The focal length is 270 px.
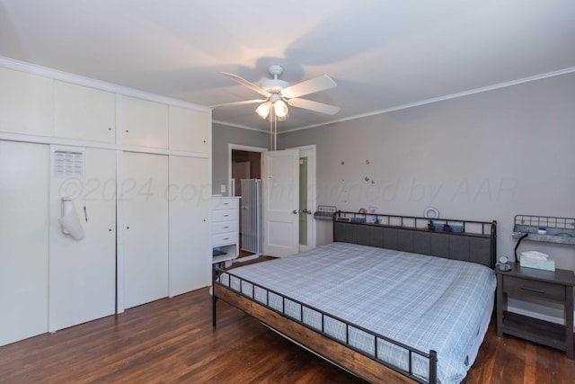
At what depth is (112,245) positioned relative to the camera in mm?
3062

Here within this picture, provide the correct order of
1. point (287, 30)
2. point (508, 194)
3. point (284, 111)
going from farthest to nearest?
point (508, 194)
point (284, 111)
point (287, 30)

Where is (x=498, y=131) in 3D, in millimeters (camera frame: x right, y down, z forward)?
(2345, -670, 3031)

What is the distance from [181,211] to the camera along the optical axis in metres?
3.65

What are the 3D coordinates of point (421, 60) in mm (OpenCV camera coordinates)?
(1201, -1173, 2436)

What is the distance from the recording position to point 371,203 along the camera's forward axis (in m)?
4.10

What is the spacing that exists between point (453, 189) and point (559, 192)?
0.92 m

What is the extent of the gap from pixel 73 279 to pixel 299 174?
3494 millimetres

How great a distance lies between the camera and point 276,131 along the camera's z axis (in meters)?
5.26

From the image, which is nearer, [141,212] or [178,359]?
[178,359]

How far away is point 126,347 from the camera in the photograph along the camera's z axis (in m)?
2.42

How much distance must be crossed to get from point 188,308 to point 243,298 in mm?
1183

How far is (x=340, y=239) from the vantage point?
166 inches

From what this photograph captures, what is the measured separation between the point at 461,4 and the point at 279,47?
48.8 inches

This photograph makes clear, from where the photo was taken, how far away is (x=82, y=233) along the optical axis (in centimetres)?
279

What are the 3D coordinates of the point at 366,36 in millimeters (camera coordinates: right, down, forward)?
(589, -1165, 2041)

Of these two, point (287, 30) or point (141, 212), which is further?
point (141, 212)

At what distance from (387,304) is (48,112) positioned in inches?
137

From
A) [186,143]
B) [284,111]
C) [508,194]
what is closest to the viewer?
[284,111]

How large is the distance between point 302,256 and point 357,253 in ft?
2.34

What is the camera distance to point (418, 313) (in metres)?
1.83

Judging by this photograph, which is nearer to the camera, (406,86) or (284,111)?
(284,111)

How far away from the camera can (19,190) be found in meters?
2.51
